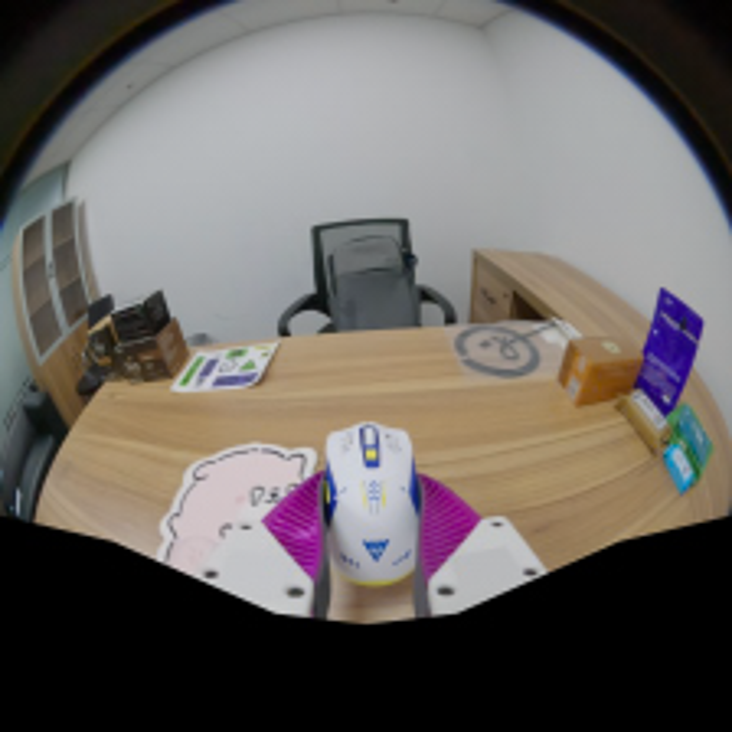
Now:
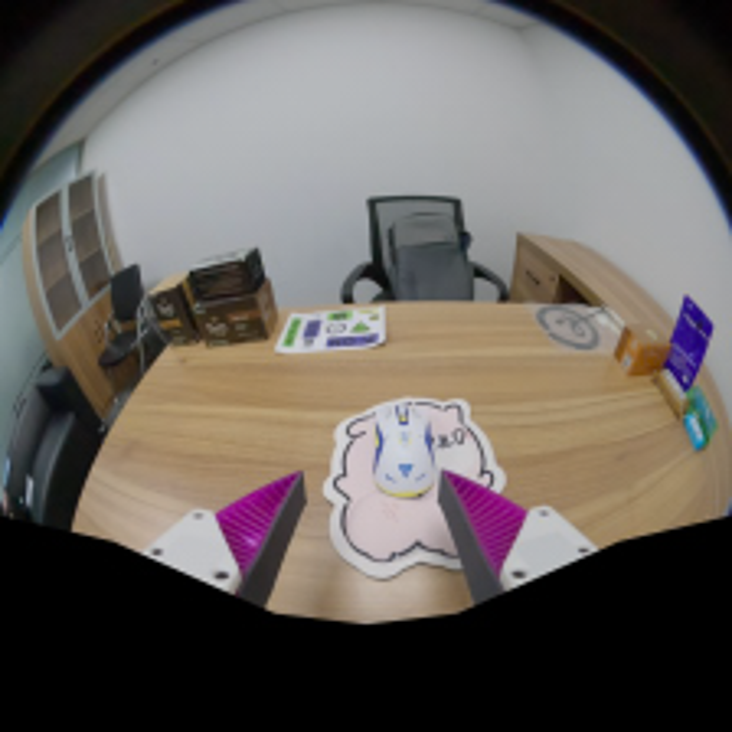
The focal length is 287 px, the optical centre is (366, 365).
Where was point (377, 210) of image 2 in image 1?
[321, 238]
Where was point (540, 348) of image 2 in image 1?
[445, 380]
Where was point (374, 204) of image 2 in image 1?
[318, 231]
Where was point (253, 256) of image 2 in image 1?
[154, 299]
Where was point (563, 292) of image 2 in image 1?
[518, 309]
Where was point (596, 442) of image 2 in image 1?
[495, 510]
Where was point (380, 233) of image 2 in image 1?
[324, 262]
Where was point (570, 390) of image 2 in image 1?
[471, 435]
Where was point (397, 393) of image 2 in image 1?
[246, 438]
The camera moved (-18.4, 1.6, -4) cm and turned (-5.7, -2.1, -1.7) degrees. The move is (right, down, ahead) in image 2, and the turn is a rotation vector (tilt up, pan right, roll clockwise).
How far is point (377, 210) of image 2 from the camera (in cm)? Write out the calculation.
Match in image 1: (321, 238)
Lens distortion: too large to triangulate
Depth ~ 112.2 cm
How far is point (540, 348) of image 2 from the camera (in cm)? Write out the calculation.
Match in image 1: (445, 380)
Lens distortion: too large to triangulate
Depth ~ 45.0 cm
